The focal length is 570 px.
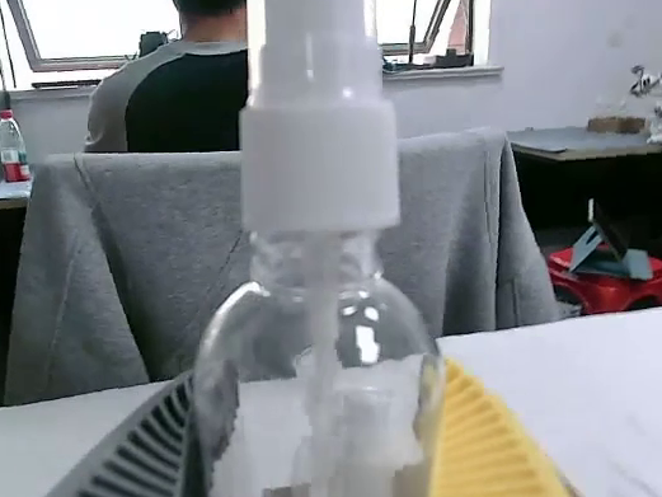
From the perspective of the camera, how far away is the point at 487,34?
236.4 centimetres

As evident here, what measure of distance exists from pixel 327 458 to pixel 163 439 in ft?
0.126

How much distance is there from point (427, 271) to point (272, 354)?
1.512 feet

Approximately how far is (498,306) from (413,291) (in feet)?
0.331

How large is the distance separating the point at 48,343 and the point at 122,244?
0.373ft

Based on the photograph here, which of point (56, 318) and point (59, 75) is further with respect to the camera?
point (59, 75)

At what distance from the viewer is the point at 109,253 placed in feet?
1.673

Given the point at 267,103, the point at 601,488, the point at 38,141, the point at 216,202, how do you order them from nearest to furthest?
the point at 267,103 < the point at 601,488 < the point at 216,202 < the point at 38,141

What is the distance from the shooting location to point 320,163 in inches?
4.38

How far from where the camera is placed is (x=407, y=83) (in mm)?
2403

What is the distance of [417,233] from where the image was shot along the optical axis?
55.6 centimetres

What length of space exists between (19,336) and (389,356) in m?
0.489

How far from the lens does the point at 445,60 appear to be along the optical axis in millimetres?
2419

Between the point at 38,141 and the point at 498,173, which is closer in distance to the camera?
the point at 498,173

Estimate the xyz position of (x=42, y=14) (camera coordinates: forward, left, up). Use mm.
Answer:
(2067, 1052, 853)

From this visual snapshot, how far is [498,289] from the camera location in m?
0.606

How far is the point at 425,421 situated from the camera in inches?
4.86

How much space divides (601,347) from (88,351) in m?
0.454

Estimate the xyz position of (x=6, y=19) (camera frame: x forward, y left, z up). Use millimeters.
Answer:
(2045, 1173, 828)

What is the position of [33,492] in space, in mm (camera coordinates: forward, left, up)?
(368, 194, -159)

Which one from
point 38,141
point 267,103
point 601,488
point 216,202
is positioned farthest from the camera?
point 38,141

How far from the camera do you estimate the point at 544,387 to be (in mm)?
452

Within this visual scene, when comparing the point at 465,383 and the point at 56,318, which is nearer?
the point at 465,383
